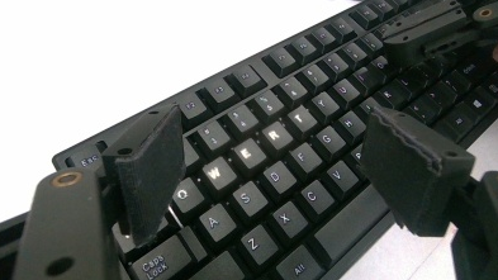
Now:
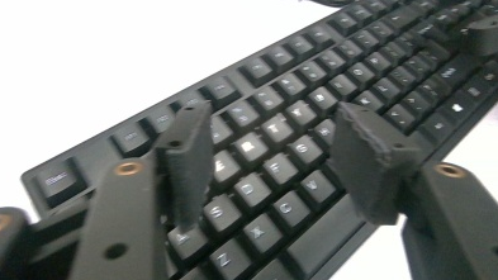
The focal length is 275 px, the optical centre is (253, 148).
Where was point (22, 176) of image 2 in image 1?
[53, 158]
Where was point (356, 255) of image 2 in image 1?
[377, 244]
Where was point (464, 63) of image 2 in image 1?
[483, 60]
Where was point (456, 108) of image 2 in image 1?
[476, 104]
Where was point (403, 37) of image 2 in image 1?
hidden
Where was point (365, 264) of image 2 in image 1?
[385, 253]
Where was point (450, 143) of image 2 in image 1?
[470, 138]
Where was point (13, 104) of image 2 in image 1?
[38, 87]
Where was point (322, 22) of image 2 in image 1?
[344, 14]
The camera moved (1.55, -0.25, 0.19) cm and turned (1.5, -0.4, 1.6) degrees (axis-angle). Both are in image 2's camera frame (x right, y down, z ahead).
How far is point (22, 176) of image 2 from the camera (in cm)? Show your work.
In image 1: (53, 158)
Lens distortion: small
With the camera's turn undone = (53, 158) rotated by (-1.5, 0.4, -1.6) degrees = (56, 171)
Parallax in x = 56 - 22 = 34 px
Pixels from centre = 56 - 253 = -197 px
Depth = (focal length * move right - pixels from centre * move ahead) / parallax = (275 * 1.55 - (-197) * 0.19) / 34 = (426.25 - (-37.43)) / 34 = 463.68 / 34 = 13.6 cm
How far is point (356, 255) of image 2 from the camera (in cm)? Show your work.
In image 1: (377, 244)
Lens distortion: small
With the camera's turn undone = (377, 244) rotated by (-1.5, 0.4, -1.6) degrees = (383, 249)
Parallax in x = 383 - 356 = 27 px
Pixels from centre = 383 - 253 = 130 px
Depth = (focal length * move right - pixels from centre * move ahead) / parallax = (275 * 1.55 - 130 * 0.19) / 27 = (426.25 - 24.7) / 27 = 401.55 / 27 = 14.9 cm
